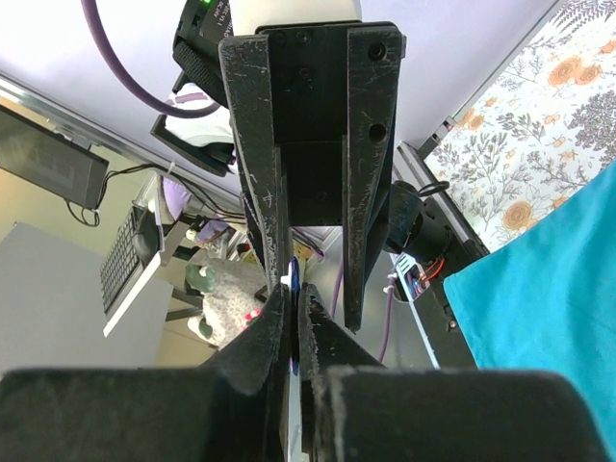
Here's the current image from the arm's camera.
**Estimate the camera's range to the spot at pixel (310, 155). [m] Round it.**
0.20

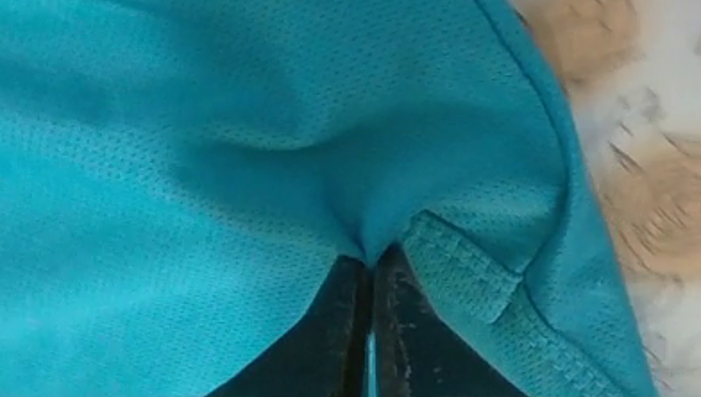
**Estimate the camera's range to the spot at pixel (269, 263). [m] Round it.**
0.16

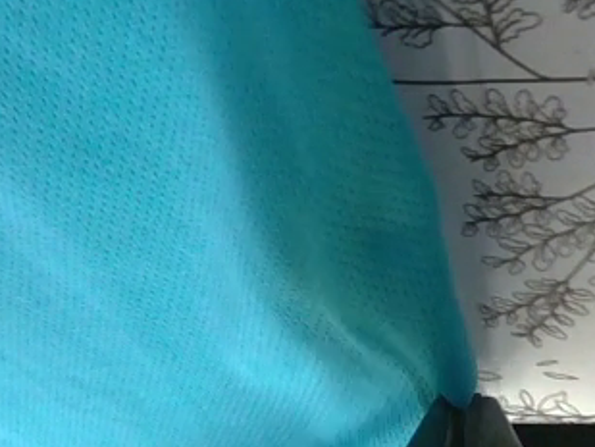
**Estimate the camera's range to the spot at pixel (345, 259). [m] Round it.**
0.13

